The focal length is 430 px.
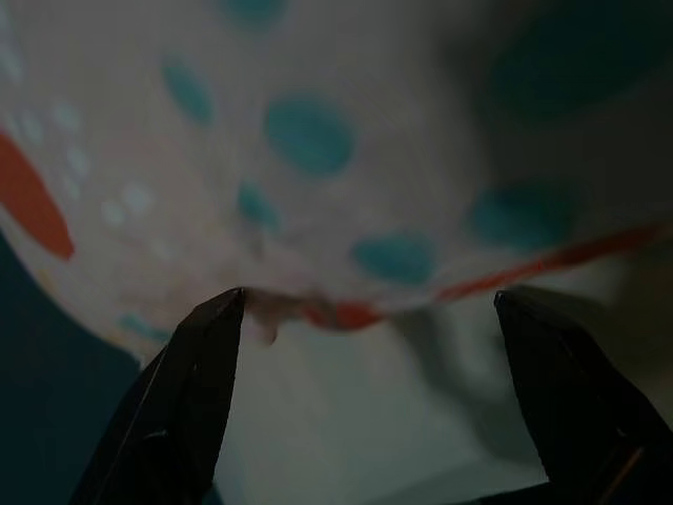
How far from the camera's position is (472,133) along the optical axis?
0.061 metres

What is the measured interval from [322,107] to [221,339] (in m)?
0.052

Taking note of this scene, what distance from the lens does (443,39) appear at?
57 mm

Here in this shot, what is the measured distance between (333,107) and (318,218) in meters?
0.020

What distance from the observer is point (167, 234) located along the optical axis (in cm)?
10.6

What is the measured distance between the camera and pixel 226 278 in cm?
10.6

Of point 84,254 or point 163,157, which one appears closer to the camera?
point 163,157

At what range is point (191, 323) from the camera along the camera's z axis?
0.086 m

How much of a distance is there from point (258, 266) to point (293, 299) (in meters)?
0.015

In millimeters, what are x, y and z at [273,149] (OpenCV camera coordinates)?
(-10, -16, 71)

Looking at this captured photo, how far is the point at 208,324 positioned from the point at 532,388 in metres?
0.070

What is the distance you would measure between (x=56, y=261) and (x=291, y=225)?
0.349ft

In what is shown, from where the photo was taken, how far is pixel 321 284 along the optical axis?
9.8cm

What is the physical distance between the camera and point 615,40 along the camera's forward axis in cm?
6.1

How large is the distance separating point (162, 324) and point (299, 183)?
3.26 inches

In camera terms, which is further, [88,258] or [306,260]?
[88,258]

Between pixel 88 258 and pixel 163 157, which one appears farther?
pixel 88 258

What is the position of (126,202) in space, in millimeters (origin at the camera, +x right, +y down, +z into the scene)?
(-51, -11, 106)

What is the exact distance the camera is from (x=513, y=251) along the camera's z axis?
0.278 feet

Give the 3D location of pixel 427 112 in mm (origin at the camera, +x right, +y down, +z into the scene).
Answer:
(13, -19, 61)

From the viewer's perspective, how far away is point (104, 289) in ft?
0.444
